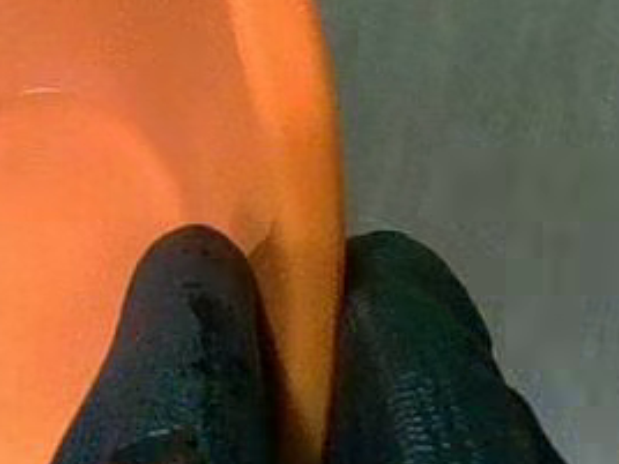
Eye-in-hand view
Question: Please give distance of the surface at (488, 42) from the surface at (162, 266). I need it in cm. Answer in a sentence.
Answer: The actual distance between the surface at (488, 42) and the surface at (162, 266) is close to 12.2 centimetres.

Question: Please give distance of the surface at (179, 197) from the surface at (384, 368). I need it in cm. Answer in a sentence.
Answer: The actual distance between the surface at (179, 197) and the surface at (384, 368) is close to 8.4 centimetres.

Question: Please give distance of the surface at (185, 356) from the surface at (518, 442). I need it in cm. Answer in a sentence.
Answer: The actual distance between the surface at (185, 356) and the surface at (518, 442) is close to 2.5 centimetres.

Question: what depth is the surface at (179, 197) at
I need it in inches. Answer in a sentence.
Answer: The distance between the lens and the surface at (179, 197) is 5.9 inches.

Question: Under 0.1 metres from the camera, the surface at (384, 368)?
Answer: yes

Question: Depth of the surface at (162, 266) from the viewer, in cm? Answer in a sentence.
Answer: Along the camera's viewing axis, the surface at (162, 266) is 8.3 centimetres out.

